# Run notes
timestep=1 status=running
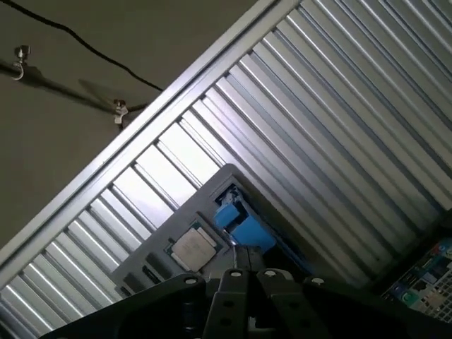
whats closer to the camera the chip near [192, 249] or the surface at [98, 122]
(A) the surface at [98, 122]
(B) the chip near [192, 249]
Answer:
(B) the chip near [192, 249]
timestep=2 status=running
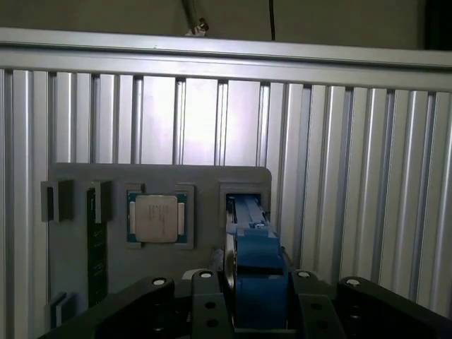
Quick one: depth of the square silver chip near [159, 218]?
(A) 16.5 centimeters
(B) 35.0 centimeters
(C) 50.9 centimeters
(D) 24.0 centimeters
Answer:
(D) 24.0 centimeters
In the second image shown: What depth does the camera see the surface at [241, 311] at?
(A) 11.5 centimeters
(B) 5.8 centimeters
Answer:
(A) 11.5 centimeters
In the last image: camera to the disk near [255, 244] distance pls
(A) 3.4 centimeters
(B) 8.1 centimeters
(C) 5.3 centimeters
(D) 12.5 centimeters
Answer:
(D) 12.5 centimeters
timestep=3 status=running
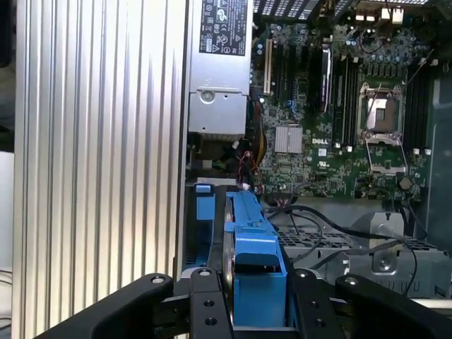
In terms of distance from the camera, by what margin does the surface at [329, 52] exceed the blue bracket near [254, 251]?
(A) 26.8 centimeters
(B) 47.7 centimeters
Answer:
(A) 26.8 centimeters
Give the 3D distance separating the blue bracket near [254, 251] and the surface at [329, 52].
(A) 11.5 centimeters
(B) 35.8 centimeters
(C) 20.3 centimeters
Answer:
(B) 35.8 centimeters
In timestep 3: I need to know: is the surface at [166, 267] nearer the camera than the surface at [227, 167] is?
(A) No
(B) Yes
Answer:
(A) No
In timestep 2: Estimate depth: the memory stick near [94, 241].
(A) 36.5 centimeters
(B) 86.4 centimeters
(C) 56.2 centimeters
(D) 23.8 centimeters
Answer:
(D) 23.8 centimeters
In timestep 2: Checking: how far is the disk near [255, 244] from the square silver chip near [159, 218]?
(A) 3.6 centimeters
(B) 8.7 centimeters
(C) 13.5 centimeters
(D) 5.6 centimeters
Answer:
(C) 13.5 centimeters
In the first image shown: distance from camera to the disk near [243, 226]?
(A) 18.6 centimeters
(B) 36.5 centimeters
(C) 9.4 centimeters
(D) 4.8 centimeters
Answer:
(A) 18.6 centimeters
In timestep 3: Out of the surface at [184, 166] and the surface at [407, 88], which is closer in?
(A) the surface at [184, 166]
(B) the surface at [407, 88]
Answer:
(A) the surface at [184, 166]
